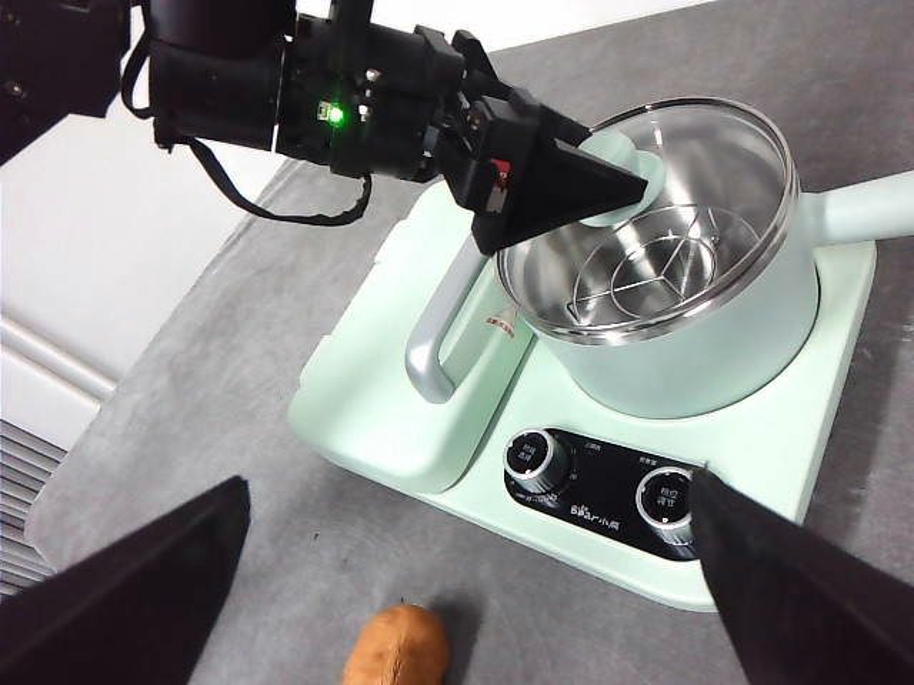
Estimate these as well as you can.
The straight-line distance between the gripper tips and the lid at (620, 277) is 281mm.
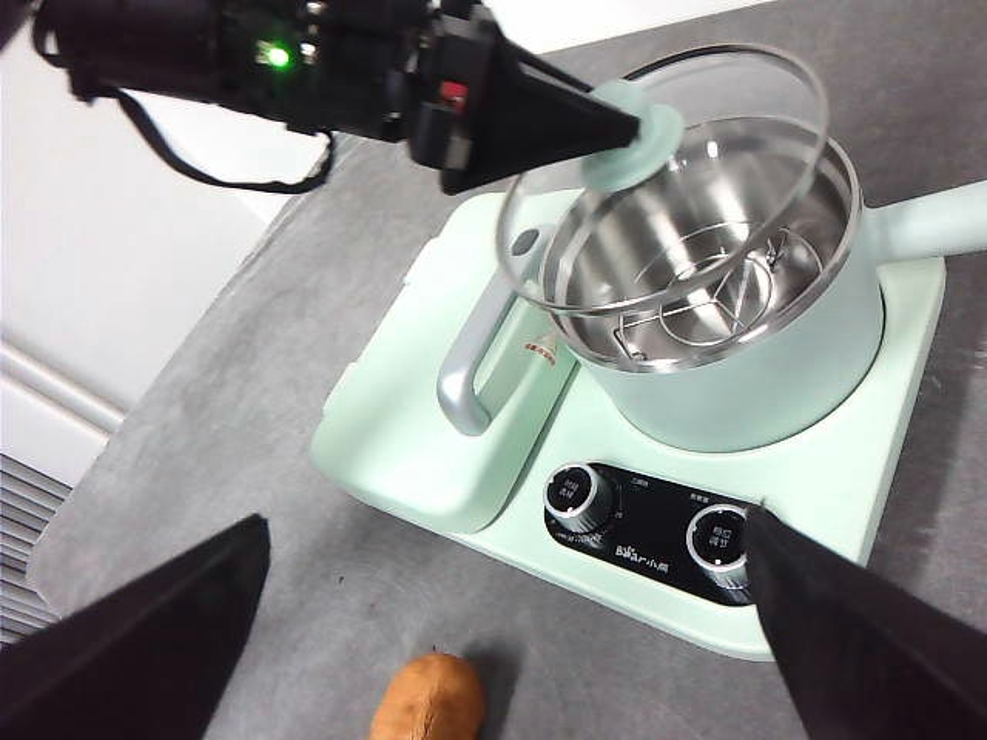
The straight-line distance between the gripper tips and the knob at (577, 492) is 250mm.
